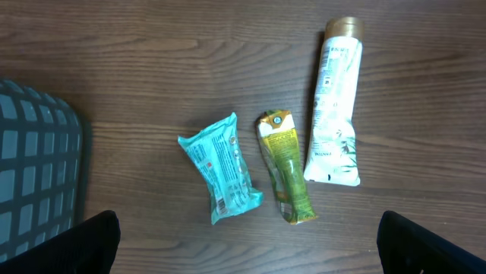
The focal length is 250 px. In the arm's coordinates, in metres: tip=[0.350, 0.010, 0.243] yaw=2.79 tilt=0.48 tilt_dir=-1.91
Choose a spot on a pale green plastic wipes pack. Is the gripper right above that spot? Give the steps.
Pale green plastic wipes pack: pixel (211, 148)
Where the gripper would land: (244, 168)
Error right in the image ~ -0.042 m
Error up in the image ~ 0.025 m
Image right, in the arm's axes = (cos(yaw), sin(yaw)) = (cos(2.79), sin(2.79)) = (-0.939, 0.344)
Image up, in the arm's axes = (-sin(yaw), cos(yaw)) = (-0.344, -0.939)
Move = error right * image right + error up * image up = -0.042 * (-0.939, 0.344) + 0.025 * (-0.344, -0.939) = (0.031, -0.038) m
Target = tip + move = (0.350, 0.010) + (0.031, -0.038) = (0.381, -0.028) m
Length of the move = sqrt(0.031**2 + (-0.038)**2) = 0.049 m
Lined up (within 0.02 m)? 0.049 >= 0.02, so no
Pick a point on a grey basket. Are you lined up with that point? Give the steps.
Grey basket: pixel (41, 128)
Where the gripper would land: (244, 168)
Error right in the image ~ -0.200 m
Error up in the image ~ 0.046 m
Image right, in the arm's axes = (cos(yaw), sin(yaw)) = (cos(2.79), sin(2.79)) = (-0.939, 0.344)
Image up, in the arm's axes = (-sin(yaw), cos(yaw)) = (-0.344, -0.939)
Move = error right * image right + error up * image up = -0.200 * (-0.939, 0.344) + 0.046 * (-0.344, -0.939) = (0.172, -0.112) m
Target = tip + move = (0.350, 0.010) + (0.172, -0.112) = (0.522, -0.102) m
Length of the move = sqrt(0.172**2 + (-0.112)**2) = 0.205 m
Lined up (within 0.02 m)? 0.205 >= 0.02, so no
